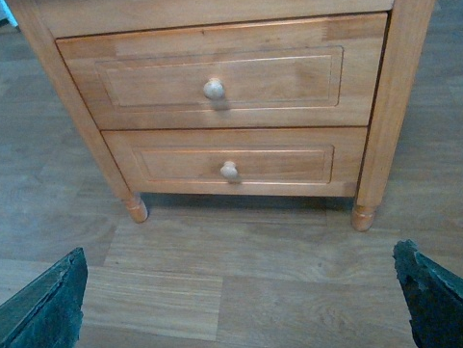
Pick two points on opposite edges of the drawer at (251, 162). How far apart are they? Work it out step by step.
True size: about 36.4 cm
Opposite edges: (119, 165), (360, 161)
Size in pixels = sqrt((360 - 119)^2 + (165 - 161)^2) = 241 px
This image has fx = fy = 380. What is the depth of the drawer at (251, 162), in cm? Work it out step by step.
Distance from the camera = focal length * true size / size in pixels = 380 * 36.4 / 241 = 57.4 cm
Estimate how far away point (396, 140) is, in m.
0.486
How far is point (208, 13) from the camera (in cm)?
39.8
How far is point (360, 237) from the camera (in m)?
0.649
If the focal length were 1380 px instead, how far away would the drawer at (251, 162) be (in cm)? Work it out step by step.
Distance from the camera = focal length * true size / size in pixels = 1380 * 36.4 / 241 = 208.4 cm
